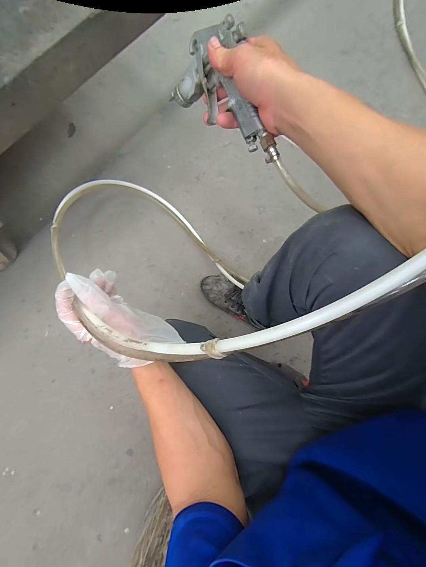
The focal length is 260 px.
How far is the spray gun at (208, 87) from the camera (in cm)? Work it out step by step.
Endpoints: (227, 15), (268, 163)
Real size ≈ 19.3 cm
Size in the image = sqrt((268 - 227)^2 + (163 - 15)^2) = 154 px
Distance from the camera = focal length * real size / size in the image = 260 * 19.3 / 154 = 32.6 cm
